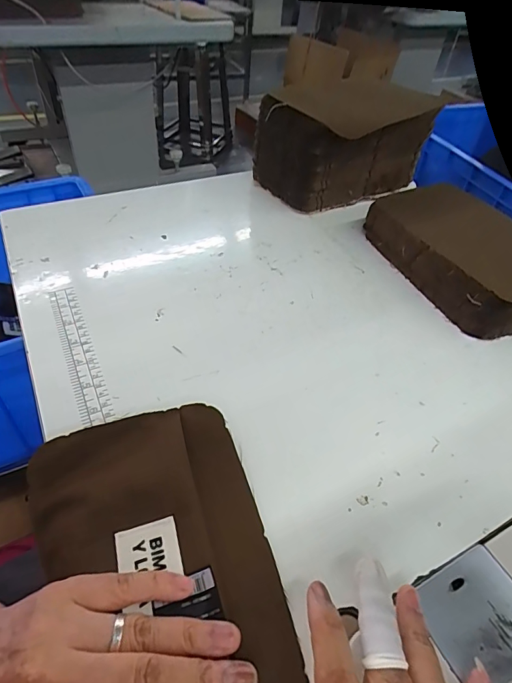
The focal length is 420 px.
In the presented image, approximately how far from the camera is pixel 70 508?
10.02 inches

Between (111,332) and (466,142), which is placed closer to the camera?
(111,332)

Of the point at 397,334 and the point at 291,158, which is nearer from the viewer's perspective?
the point at 397,334

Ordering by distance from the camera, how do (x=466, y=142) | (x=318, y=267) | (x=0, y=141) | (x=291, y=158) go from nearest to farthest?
(x=318, y=267), (x=291, y=158), (x=466, y=142), (x=0, y=141)

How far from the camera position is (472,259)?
15.99 inches

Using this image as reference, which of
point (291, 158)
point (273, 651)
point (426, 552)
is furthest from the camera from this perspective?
point (291, 158)

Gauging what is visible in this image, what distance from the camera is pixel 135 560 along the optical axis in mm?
237

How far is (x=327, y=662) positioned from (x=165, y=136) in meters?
2.543

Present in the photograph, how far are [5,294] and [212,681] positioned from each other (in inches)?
27.09

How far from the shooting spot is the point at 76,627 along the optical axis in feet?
0.645

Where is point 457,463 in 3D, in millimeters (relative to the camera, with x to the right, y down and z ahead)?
(143, 86, 298)

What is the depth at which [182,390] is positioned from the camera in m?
0.327

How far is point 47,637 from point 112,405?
0.152 m

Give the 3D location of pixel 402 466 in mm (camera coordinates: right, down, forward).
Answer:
(103, 87, 294)

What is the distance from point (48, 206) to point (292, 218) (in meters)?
0.288

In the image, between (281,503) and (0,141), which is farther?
(0,141)

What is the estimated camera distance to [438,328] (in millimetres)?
396

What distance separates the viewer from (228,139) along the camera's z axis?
7.486ft

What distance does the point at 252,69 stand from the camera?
8.233 ft

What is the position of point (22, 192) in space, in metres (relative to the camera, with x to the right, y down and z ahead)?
(-0.350, -0.223, 0.631)

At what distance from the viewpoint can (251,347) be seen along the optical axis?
0.361 meters

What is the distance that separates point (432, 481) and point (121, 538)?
8.04 inches

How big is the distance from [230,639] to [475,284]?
1.109 ft
